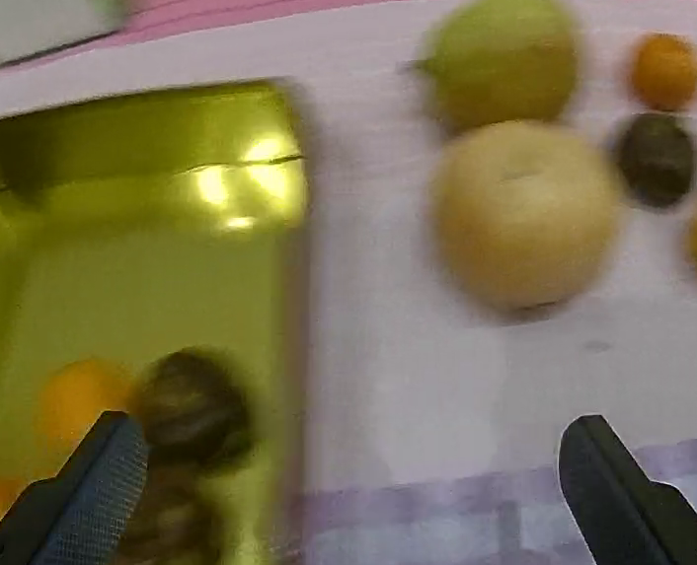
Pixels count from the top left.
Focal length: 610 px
- Point to a green pear. It may not be in the frame, in which case answer "skip".
= (x=506, y=56)
- Please determine how far apart the surface at (x=92, y=415) and the surface at (x=98, y=19) are. Measure in mm. Number only.
= 256
- Give me the depth of the surface at (x=35, y=9). Measure in mm. Number only.
= 304
- Give the pixel coordinates of a pale round pear. It may not be in the frame, in which case answer "skip".
= (x=526, y=214)
- Where in the image do you see a dark fruit, and how far from the camera (in mm)? It may not be in the frame, in which case answer "skip".
= (x=659, y=160), 213 mm
